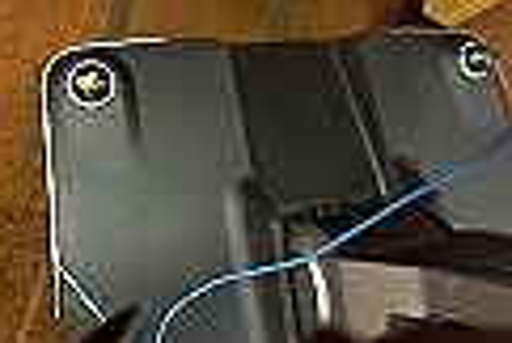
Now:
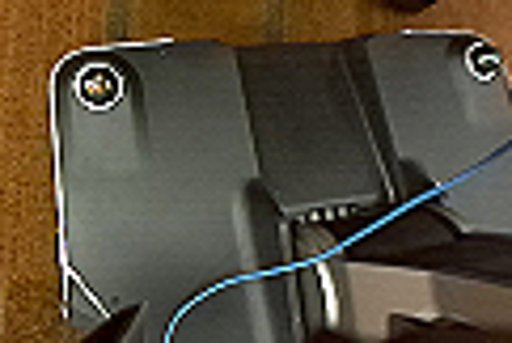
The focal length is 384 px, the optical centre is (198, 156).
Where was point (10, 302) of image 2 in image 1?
out of view
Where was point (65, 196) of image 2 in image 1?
moved
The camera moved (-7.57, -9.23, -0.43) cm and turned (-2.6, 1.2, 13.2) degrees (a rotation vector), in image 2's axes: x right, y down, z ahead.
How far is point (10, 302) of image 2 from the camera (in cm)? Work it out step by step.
Same point in image 1: out of view, so can't triangulate
Estimated depth ≈ 64.2 cm
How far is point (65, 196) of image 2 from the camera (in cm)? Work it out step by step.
Same point in image 1: it moved, so can't triangulate
Estimated depth ≈ 41.0 cm
